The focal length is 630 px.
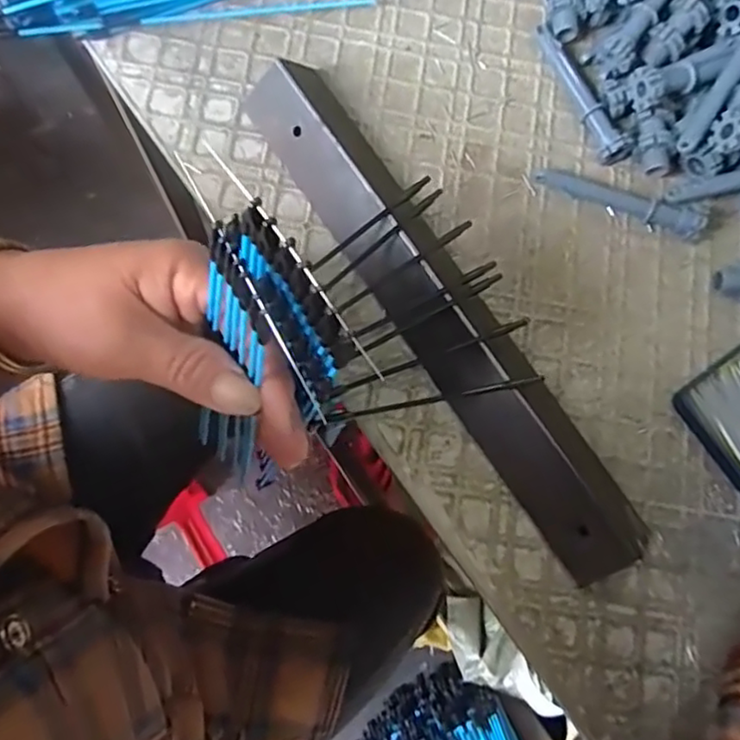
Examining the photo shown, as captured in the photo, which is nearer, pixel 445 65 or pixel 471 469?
pixel 471 469

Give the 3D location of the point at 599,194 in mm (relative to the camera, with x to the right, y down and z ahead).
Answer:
(133, -101, 362)

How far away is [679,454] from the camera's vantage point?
337 mm

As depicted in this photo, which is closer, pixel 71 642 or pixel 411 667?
pixel 71 642

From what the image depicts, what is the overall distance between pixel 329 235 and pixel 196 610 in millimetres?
302

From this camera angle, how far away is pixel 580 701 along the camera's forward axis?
1.006 ft

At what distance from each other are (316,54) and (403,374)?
200 millimetres

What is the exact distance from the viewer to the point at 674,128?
35.8 centimetres

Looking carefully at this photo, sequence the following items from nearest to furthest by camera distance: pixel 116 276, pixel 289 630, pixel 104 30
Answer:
pixel 116 276
pixel 104 30
pixel 289 630

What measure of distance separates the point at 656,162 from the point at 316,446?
795 millimetres

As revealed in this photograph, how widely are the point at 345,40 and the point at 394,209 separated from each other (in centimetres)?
12.6

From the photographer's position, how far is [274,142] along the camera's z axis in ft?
1.160

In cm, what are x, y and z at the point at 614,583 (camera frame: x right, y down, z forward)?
(12.5, 10.9, 32.1)

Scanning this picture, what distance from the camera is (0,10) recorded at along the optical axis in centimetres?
32.9

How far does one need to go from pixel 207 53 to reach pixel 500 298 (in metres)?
0.221

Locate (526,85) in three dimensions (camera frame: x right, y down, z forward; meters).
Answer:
(0.094, -0.171, 0.378)

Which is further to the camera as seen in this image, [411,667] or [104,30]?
[411,667]

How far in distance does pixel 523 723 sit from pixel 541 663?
0.619 m

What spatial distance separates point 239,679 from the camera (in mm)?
473

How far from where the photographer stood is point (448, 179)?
1.183 ft

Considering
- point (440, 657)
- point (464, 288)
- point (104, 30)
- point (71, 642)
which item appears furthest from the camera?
point (440, 657)

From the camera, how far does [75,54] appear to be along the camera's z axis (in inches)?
45.58

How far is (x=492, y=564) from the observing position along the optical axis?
31.8cm
